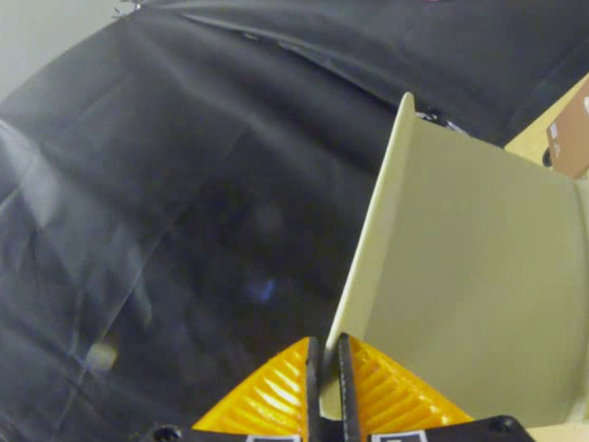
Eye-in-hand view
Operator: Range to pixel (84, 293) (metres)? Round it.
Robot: About 0.54 metres
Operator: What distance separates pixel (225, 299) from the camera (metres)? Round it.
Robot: About 0.60 metres
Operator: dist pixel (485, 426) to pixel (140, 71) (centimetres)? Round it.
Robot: About 102 centimetres
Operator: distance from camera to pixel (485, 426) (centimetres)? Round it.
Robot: About 6 centimetres
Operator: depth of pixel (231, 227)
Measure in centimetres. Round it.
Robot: About 67 centimetres
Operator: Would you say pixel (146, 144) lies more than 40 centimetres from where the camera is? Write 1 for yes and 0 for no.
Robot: 1
